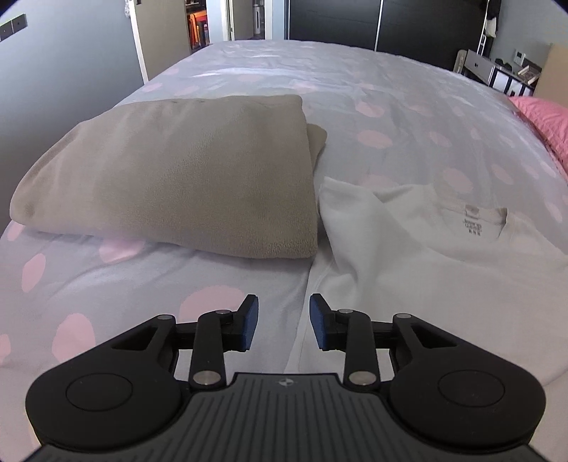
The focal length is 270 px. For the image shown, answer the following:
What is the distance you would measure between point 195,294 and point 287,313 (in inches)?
3.79

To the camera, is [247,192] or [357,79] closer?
[247,192]

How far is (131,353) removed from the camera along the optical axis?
6.2 centimetres

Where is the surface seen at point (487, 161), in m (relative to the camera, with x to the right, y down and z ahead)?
(0.463, -0.170, 0.462)

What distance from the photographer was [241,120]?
324mm

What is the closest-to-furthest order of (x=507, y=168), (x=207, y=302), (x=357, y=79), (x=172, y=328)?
(x=172, y=328), (x=207, y=302), (x=507, y=168), (x=357, y=79)

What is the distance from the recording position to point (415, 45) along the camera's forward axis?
5.087ft

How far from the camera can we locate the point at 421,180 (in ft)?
1.290

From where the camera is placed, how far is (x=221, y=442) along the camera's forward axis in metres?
0.039

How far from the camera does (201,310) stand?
249mm

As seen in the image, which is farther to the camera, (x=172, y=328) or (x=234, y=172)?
(x=234, y=172)

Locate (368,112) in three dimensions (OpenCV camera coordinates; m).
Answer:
(0.185, -0.279, 0.534)

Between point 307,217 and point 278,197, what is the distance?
0.120 feet

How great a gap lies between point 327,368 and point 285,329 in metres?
0.056

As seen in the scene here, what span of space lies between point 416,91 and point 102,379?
36.63 inches

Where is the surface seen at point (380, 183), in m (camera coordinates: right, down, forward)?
(0.142, -0.080, 0.381)

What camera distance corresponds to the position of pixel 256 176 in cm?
28.1

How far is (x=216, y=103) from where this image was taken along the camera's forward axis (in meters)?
0.351

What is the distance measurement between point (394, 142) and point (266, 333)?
42.1 centimetres

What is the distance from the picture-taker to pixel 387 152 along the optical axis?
1.431ft

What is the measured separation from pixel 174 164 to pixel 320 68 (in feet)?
2.274

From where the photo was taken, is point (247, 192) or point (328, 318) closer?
point (328, 318)

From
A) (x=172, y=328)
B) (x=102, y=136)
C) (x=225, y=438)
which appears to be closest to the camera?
(x=225, y=438)
